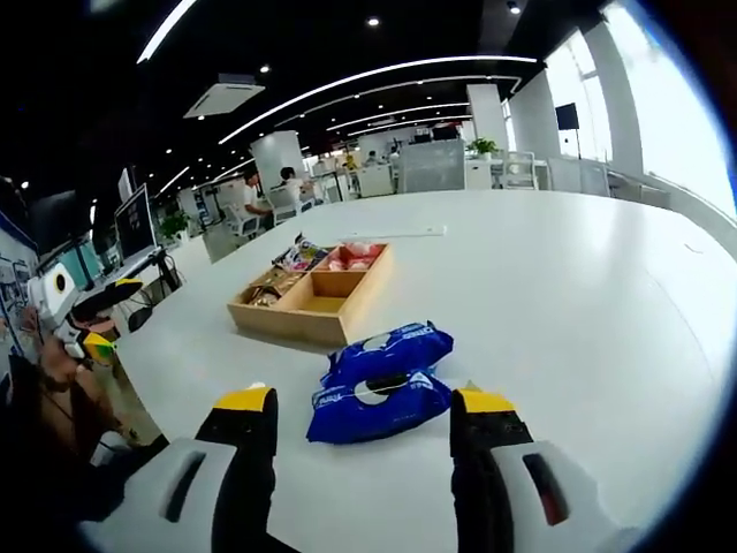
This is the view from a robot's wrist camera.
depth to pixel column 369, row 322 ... 30.4 centimetres
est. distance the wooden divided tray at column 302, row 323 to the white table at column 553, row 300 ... 32.4 centimetres
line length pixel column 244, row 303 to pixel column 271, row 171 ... 551.5 centimetres
